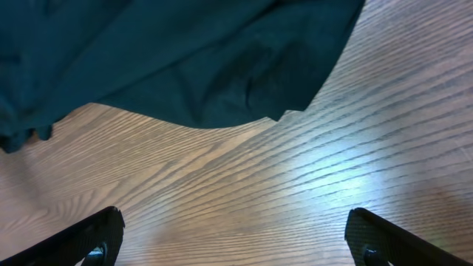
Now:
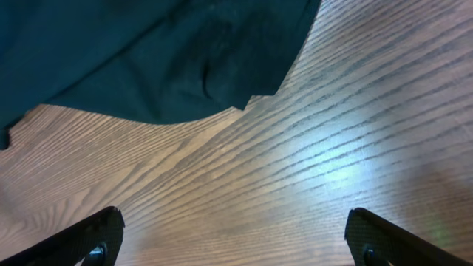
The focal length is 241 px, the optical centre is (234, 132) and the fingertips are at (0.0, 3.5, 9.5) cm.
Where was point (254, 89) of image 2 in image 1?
[290, 104]
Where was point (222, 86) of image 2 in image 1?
[263, 100]
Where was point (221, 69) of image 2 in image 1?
[262, 86]
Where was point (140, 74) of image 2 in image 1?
[186, 84]
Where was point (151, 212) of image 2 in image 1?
[173, 207]
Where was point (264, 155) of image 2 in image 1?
[287, 162]
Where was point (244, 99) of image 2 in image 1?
[279, 112]
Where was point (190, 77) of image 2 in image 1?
[235, 91]
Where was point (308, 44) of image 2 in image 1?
[335, 71]
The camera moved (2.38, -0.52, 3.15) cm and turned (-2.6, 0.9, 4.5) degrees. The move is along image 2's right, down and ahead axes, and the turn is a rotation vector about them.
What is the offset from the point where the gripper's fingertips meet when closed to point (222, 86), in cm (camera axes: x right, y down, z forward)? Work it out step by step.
In image 1: (263, 100)
Lens distortion: small
Corrected for the turn = (263, 100) rotated by (2.6, -0.9, -4.5) degrees = (256, 87)
Shift in x = 256 - 222 = 34 px
Pixels from centre = 256 - 234 = 22 px
Depth = (focal length * move right - pixels from centre * move ahead) / shift = (241 * 2.38 - 22 * 3.15) / 34 = (573.58 - 69.3) / 34 = 504.28 / 34 = 14.8 cm
Right of the camera = (x - centre x) * depth / focal length = (222 - 234) * 14.8 / 241 = -0.7 cm
Down from the camera = (y - centre y) * depth / focal length = (86 - 132) * 14.8 / 241 = -2.8 cm
From the fingertips = (right, down, depth) - fingertips = (-0.7, -2.8, 14.8) - (0.0, 3.5, 9.5) = (-0.7, -6.3, 5.3) cm
Between the fingers? no
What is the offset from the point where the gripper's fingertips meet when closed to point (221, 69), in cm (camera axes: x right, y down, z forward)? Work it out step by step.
In image 1: (262, 86)
Lens distortion: small
Corrected for the turn = (262, 86) rotated by (2.6, -0.9, -4.5) degrees = (254, 73)
Shift in x = 254 - 221 = 33 px
Pixels from centre = 254 - 234 = 20 px
Depth = (focal length * move right - pixels from centre * move ahead) / shift = (241 * 2.38 - 20 * 3.15) / 33 = (573.58 - 63) / 33 = 510.58 / 33 = 15.5 cm
Right of the camera = (x - centre x) * depth / focal length = (221 - 234) * 15.5 / 241 = -0.8 cm
Down from the camera = (y - centre y) * depth / focal length = (69 - 132) * 15.5 / 241 = -4.1 cm
From the fingertips = (right, down, depth) - fingertips = (-0.8, -4.1, 15.5) - (0.0, 3.5, 9.5) = (-0.8, -7.6, 6.0) cm
Between the fingers? no
